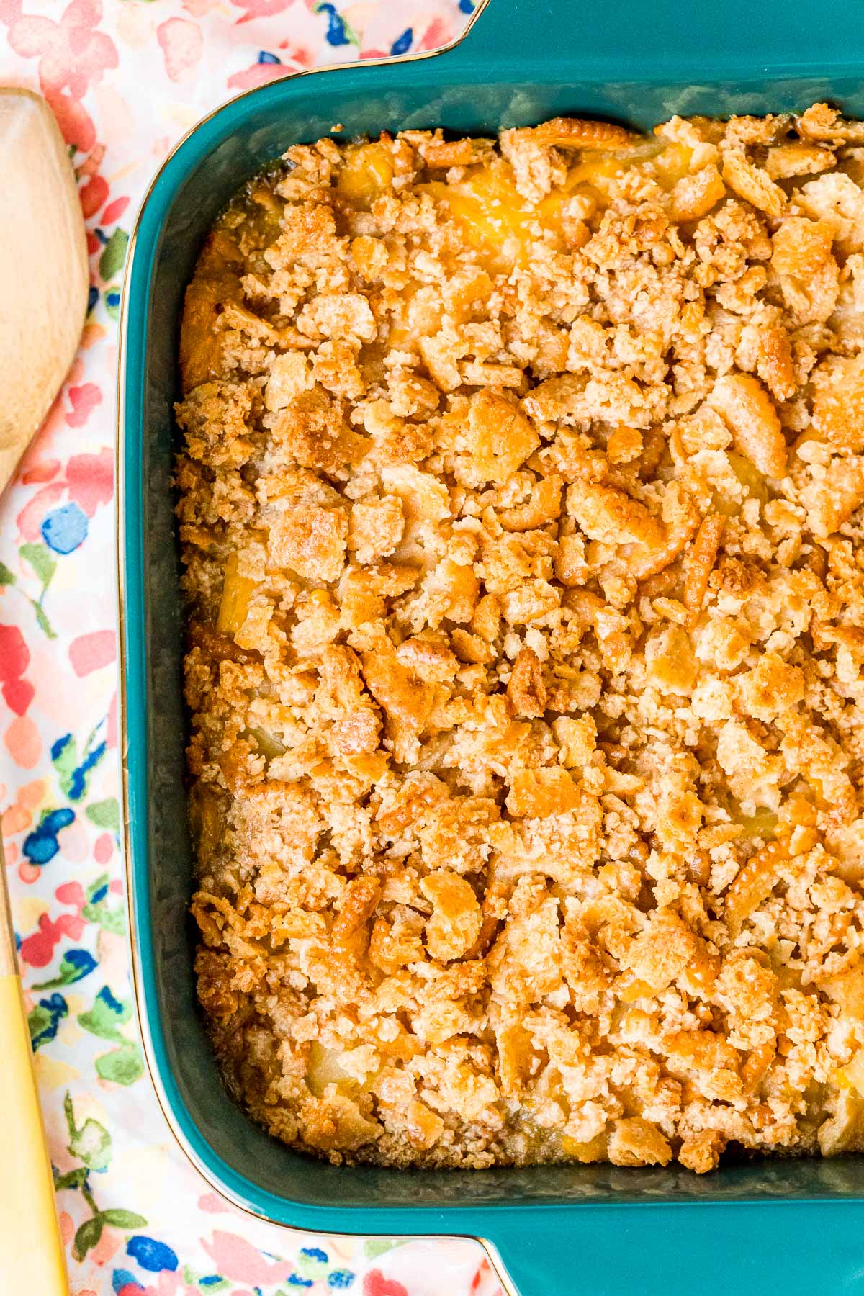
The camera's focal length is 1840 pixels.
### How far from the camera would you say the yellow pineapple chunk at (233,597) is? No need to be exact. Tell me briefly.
I'd say 0.39 m.

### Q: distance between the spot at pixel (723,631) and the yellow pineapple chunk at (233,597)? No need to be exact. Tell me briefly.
Straight line: 0.10 m.

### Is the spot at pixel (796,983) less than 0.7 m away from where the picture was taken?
yes

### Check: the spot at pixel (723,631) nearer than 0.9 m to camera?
yes

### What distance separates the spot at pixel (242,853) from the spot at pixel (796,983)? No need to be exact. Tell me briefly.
Best guess: 0.12 m.

